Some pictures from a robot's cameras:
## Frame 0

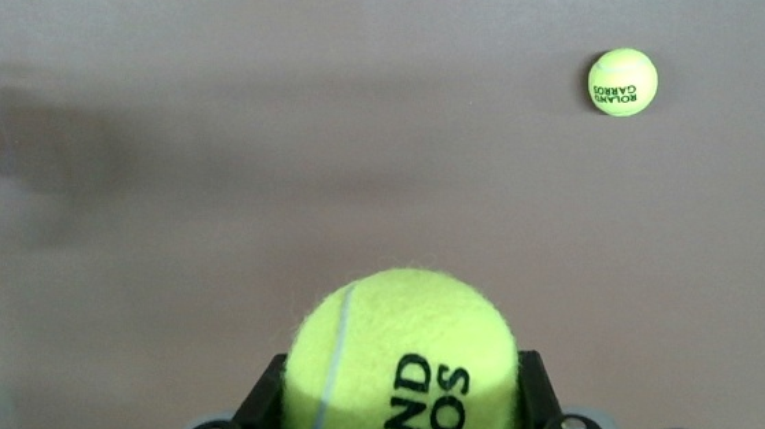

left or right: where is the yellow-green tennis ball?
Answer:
right
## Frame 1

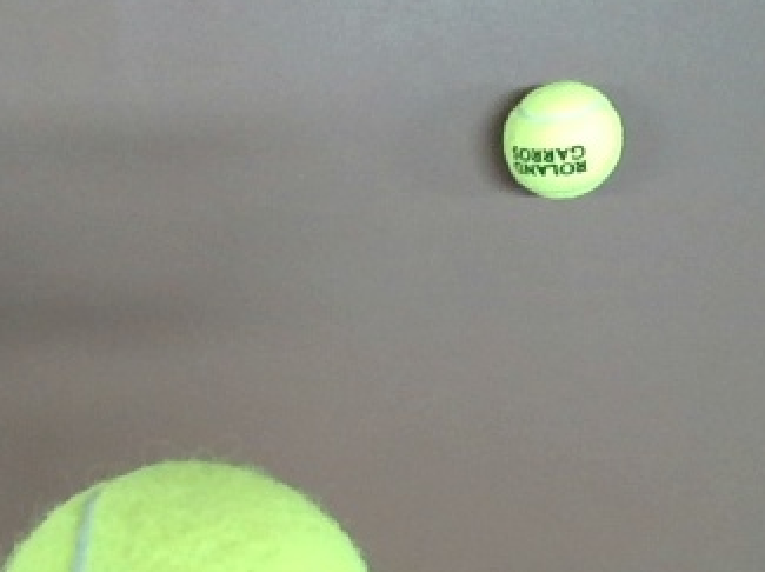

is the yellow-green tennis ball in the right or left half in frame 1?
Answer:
right
